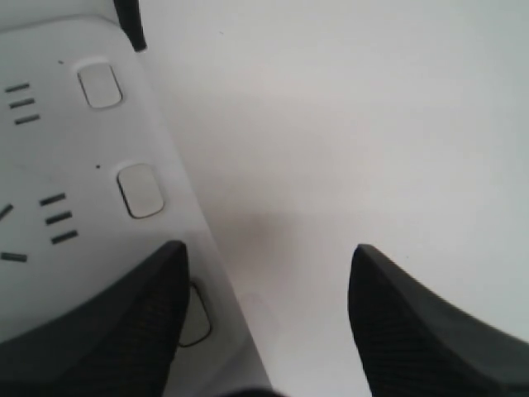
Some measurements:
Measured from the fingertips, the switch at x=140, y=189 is 50 millimeters away.
